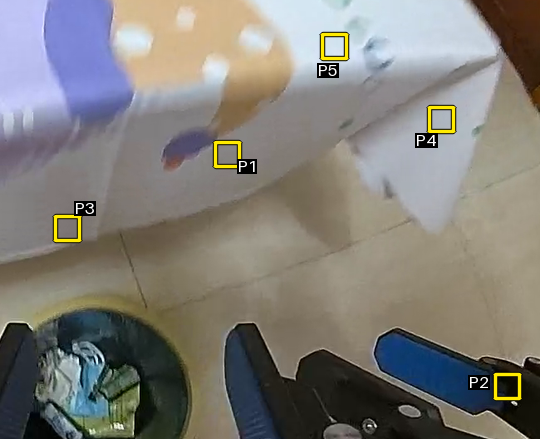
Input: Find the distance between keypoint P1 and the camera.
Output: 30.7 centimeters
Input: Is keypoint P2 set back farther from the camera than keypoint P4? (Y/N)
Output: N
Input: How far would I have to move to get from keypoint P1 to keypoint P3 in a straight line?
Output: 11.5 centimeters
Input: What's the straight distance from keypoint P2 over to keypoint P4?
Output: 27.6 centimeters
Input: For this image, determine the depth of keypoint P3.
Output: 31.3 centimeters
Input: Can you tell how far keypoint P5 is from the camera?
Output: 27.4 centimeters
